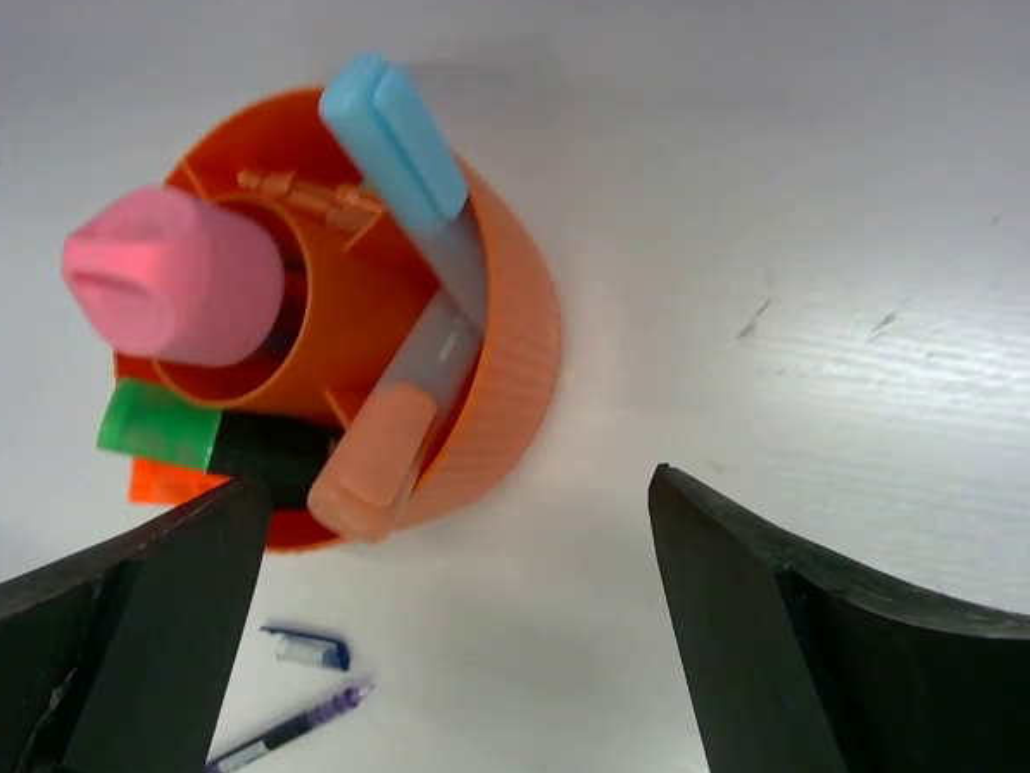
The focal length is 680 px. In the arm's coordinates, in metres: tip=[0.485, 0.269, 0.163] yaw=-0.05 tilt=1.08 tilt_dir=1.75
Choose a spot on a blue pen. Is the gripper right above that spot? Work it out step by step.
Blue pen: pixel (371, 107)
Going straight down, the gripper lands at: (602, 493)
Error right in the image ≈ -0.017 m
Error up in the image ≈ 0.089 m
Image right, in the arm's axes = (cos(yaw), sin(yaw)) = (cos(-0.05), sin(-0.05)) = (0.999, -0.050)
Image up, in the arm's axes = (-sin(yaw), cos(yaw)) = (0.050, 0.999)
Move = error right · image right + error up · image up = -0.017 · (0.999, -0.050) + 0.089 · (0.050, 0.999) = (-0.013, 0.090) m
Goal = tip + move = (0.485, 0.269) + (-0.013, 0.090) = (0.472, 0.359) m
Distance to move = √((-0.013)² + 0.090²) = 0.091 m
Lined up (within 0.02 m)? 0.091 ≥ 0.02, so no
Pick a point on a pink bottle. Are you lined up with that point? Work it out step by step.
Pink bottle: pixel (173, 275)
Going straight down, the gripper lands at: (602, 493)
Error right in the image ≈ -0.062 m
Error up in the image ≈ 0.050 m
Image right, in the arm's axes = (cos(yaw), sin(yaw)) = (cos(-0.05), sin(-0.05)) = (0.999, -0.050)
Image up, in the arm's axes = (-sin(yaw), cos(yaw)) = (0.050, 0.999)
Move = error right · image right + error up · image up = -0.062 · (0.999, -0.050) + 0.050 · (0.050, 0.999) = (-0.059, 0.053) m
Goal = tip + move = (0.485, 0.269) + (-0.059, 0.053) = (0.426, 0.322) m
Distance to move = √((-0.059)² + 0.053²) = 0.079 m
Lined up (within 0.02 m)? 0.079 ≥ 0.02, so no
